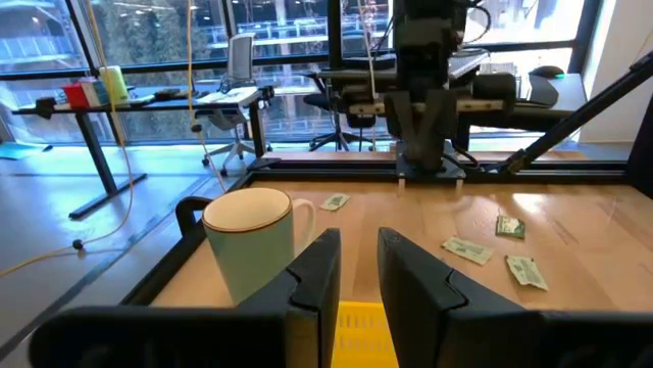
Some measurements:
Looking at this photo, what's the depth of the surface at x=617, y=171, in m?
0.61 m
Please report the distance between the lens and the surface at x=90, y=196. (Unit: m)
2.51 m
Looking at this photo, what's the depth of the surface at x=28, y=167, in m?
3.16 m
